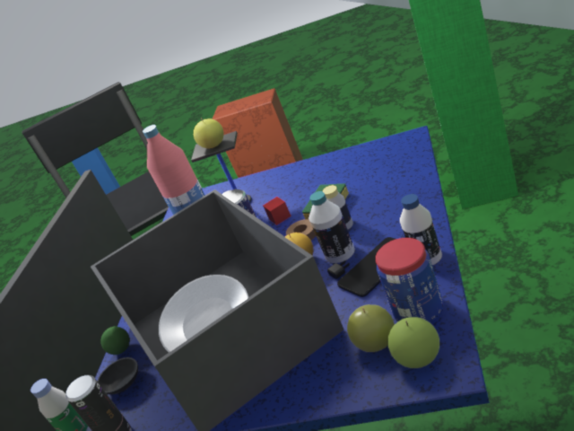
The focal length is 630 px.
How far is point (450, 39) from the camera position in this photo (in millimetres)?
2103

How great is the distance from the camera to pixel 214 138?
1.492 metres

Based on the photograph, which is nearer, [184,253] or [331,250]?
[331,250]

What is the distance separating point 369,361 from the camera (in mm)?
1033

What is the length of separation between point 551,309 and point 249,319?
1258 mm

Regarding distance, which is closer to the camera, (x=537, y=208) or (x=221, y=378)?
(x=221, y=378)

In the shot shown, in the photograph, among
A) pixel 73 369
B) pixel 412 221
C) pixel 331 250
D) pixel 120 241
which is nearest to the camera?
pixel 412 221

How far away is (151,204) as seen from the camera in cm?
241.6

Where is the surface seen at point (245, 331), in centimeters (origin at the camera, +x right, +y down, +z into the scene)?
(-6.6, 18.5, 100.8)

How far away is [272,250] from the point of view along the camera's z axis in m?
1.199

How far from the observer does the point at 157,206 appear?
2384 millimetres

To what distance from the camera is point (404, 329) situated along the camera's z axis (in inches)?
37.83

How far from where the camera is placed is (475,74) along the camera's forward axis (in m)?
2.165

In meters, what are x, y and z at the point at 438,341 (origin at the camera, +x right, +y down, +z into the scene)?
(0.230, 0.192, 0.963)

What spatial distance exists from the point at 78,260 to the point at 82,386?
659mm

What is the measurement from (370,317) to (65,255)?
0.896m

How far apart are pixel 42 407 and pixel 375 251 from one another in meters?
0.664

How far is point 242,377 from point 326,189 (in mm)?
470

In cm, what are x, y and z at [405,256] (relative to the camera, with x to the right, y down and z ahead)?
(19.0, 6.5, 101.0)

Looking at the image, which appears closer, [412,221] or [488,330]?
[412,221]

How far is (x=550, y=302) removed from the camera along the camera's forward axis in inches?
76.38

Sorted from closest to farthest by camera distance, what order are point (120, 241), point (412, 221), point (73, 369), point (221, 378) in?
point (221, 378), point (412, 221), point (73, 369), point (120, 241)

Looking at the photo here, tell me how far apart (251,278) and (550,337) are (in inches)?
39.36
